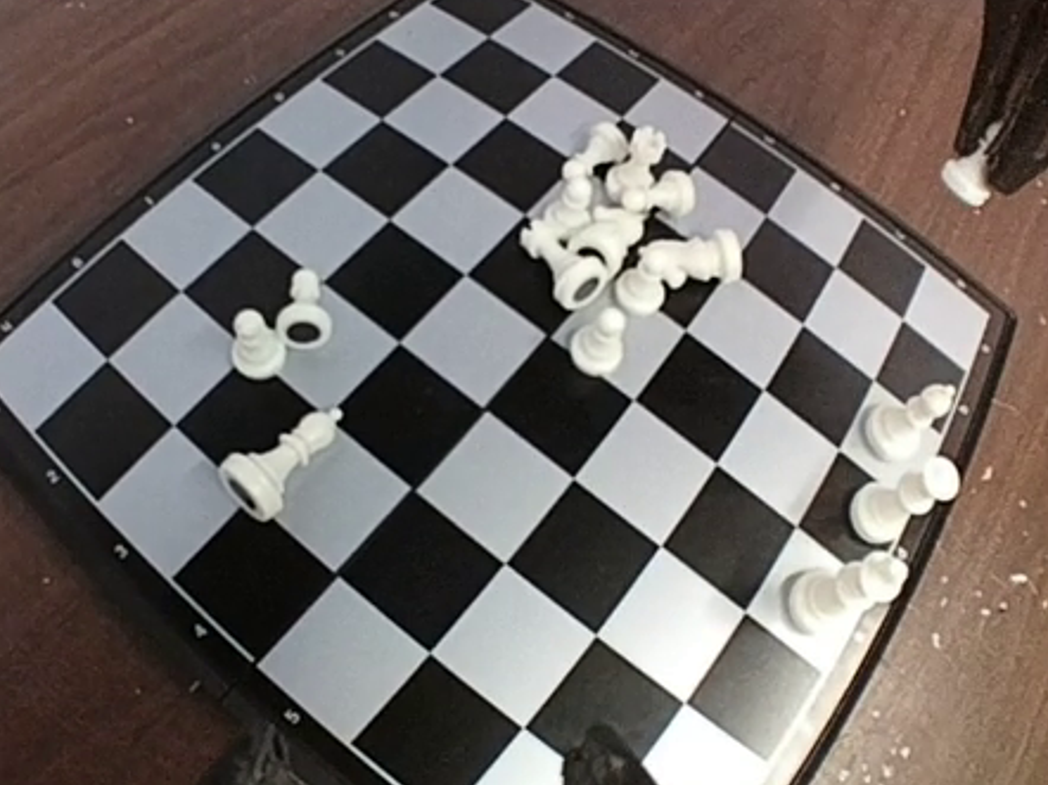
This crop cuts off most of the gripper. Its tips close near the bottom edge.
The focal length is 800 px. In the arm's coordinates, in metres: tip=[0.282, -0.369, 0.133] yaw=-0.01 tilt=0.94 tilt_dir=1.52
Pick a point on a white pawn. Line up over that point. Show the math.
White pawn: at (880, 508)
Where the gripper would land: (409, 759)
Offset right in the image ≈ 0.140 m
Offset up in the image ≈ 0.060 m
Image right, in the arm's axes = (cos(yaw), sin(yaw)) = (cos(-0.01), sin(-0.01)) = (1.000, -0.010)
Image up, in the arm's axes = (-sin(yaw), cos(yaw)) = (0.010, 1.000)
Move = offset right · image right + offset up · image up = 0.140 · (1.000, -0.010) + 0.060 · (0.010, 1.000) = (0.141, 0.059) m
Target = tip + move = (0.282, -0.369) + (0.141, 0.059) = (0.423, -0.310) m
Distance to move = √(0.141² + 0.059²) = 0.153 m
Lined up already (within 0.02 m)? 0.153 ≥ 0.02, so no
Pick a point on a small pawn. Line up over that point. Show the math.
Small pawn: at (890, 425)
Where the gripper would land: (409, 759)
Offset right in the image ≈ 0.151 m
Offset up in the image ≈ 0.088 m
Image right, in the arm's axes = (cos(yaw), sin(yaw)) = (cos(-0.01), sin(-0.01)) = (1.000, -0.010)
Image up, in the arm's axes = (-sin(yaw), cos(yaw)) = (0.010, 1.000)
Move = offset right · image right + offset up · image up = 0.151 · (1.000, -0.010) + 0.088 · (0.010, 1.000) = (0.152, 0.086) m
Target = tip + move = (0.282, -0.369) + (0.152, 0.086) = (0.434, -0.283) m
Distance to move = √(0.152² + 0.086²) = 0.175 m
Lined up already (within 0.02 m)? 0.175 ≥ 0.02, so no
